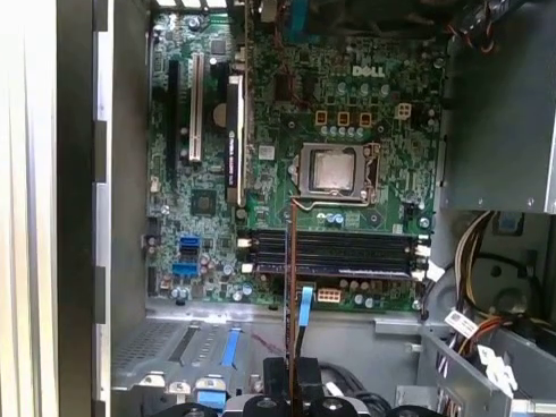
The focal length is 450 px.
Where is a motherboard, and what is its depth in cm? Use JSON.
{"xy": [275, 116], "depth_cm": 37.9}
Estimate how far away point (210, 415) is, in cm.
11.6
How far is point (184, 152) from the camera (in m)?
0.37
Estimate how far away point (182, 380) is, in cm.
26.7
